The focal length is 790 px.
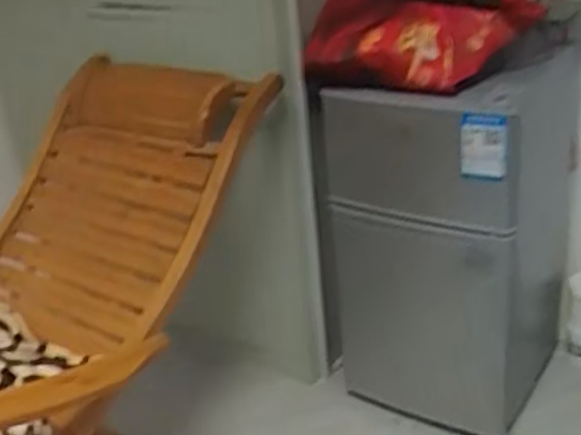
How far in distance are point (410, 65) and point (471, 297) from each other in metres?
0.397

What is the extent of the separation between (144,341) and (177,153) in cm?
28.4

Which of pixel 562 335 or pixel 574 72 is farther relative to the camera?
pixel 562 335

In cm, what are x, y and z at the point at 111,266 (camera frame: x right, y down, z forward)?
(-26.7, 7.3, 115.7)

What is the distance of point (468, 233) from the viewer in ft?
3.875

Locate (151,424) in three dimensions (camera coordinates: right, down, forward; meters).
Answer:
(-0.260, 0.388, 1.459)

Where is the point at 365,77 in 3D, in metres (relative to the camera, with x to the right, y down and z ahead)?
(0.103, -0.193, 1.098)

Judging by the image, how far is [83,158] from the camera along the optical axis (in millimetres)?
1217

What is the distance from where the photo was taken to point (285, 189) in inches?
51.99

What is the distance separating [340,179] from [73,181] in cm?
43.0

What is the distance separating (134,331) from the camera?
42.24 inches

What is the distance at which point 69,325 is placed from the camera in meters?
1.158

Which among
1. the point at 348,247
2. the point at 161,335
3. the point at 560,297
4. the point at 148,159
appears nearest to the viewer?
the point at 161,335

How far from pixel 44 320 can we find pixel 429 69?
659 mm

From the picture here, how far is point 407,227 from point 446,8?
347mm

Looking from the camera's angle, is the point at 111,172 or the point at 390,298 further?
the point at 390,298

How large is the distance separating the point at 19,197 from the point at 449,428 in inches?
31.93

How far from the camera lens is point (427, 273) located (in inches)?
50.17

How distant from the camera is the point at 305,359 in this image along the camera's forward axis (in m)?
1.483

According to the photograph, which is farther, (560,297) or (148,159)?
(560,297)

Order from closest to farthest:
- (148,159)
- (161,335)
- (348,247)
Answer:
1. (161,335)
2. (148,159)
3. (348,247)

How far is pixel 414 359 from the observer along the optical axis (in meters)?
1.380

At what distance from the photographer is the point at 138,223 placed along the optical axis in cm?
113.1
